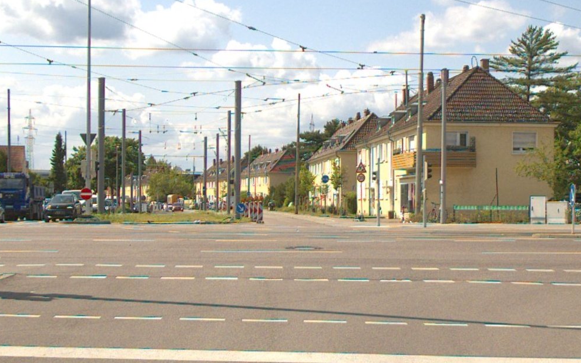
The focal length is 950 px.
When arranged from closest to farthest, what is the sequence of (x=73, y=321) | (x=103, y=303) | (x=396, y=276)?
1. (x=73, y=321)
2. (x=103, y=303)
3. (x=396, y=276)

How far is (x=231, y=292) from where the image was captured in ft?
44.0

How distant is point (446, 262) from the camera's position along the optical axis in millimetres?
18028

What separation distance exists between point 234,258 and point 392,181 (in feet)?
183

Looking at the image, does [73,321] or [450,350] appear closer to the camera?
[450,350]

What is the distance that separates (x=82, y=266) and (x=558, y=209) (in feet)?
122

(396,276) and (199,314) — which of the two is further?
(396,276)

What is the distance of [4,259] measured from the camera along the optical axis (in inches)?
727

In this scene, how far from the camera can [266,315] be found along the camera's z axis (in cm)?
1130

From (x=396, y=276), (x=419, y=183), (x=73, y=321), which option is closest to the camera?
(x=73, y=321)

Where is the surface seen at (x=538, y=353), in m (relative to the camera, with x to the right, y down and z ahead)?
(2.42, 1.60, 9.16)

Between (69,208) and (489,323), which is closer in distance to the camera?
(489,323)

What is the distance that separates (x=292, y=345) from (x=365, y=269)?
758 cm

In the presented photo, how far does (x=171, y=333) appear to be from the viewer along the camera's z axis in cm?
989

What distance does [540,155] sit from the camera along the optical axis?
5152cm

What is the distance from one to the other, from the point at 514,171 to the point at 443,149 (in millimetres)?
12133

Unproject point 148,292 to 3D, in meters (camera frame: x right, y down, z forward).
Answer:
(-1.97, 1.47, 13.26)

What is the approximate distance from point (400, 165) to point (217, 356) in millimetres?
57696

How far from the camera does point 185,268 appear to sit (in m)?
16.6

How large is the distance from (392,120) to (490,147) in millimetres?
16372

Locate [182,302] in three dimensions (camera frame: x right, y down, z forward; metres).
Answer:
(-1.37, 1.47, 12.17)

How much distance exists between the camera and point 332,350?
902 centimetres

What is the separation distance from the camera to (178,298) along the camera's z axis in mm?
12718
